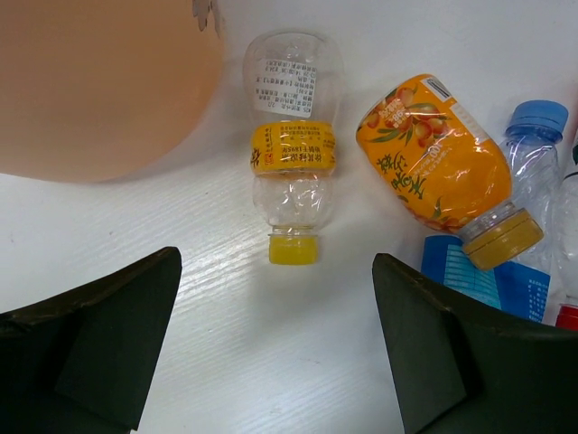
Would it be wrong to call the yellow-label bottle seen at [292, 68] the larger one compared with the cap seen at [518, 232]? no
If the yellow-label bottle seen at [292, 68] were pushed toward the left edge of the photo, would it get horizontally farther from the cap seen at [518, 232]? yes
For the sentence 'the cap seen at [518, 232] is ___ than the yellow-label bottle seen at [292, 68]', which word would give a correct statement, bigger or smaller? smaller
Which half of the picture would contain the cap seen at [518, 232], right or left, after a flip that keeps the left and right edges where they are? right
